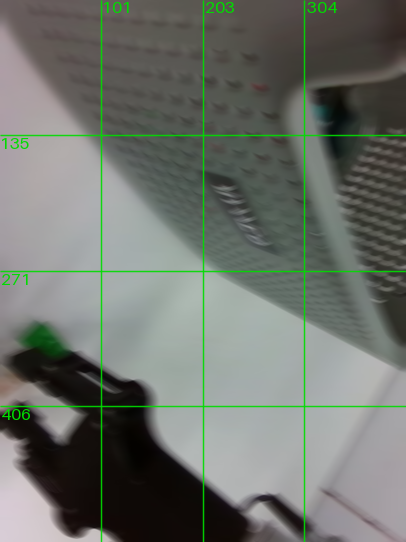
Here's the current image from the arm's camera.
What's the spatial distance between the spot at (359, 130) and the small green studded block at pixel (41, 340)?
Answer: 28.0 centimetres
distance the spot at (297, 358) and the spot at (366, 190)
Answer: 21.0 centimetres
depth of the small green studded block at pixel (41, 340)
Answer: 28.8 centimetres
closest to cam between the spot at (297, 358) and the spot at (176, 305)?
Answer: the spot at (176, 305)
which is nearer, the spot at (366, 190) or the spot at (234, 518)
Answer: the spot at (234, 518)
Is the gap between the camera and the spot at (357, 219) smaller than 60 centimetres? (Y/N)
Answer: Y
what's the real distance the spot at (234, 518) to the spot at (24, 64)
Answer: 21.4 centimetres
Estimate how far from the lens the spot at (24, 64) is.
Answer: 23.8 centimetres
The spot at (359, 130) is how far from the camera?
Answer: 39.9 centimetres
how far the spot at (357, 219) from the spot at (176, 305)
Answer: 15.7 centimetres
